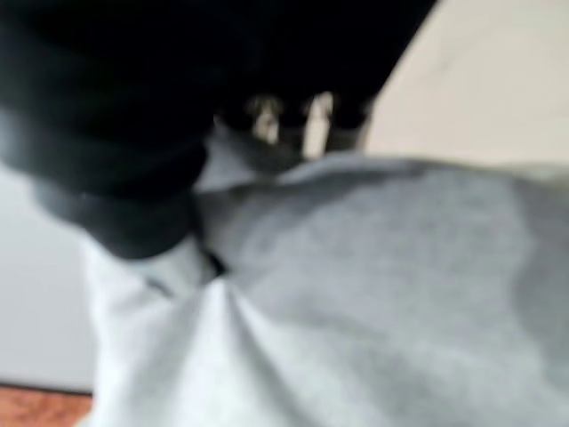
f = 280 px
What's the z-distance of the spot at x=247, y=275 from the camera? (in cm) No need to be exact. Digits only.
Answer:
9
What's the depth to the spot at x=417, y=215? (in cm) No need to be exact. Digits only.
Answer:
8
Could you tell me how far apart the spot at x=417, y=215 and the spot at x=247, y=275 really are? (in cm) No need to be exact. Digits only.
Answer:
5
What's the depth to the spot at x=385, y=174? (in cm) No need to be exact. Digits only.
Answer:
8
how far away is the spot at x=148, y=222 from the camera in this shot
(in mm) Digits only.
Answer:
69
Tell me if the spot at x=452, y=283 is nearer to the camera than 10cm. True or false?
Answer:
True.
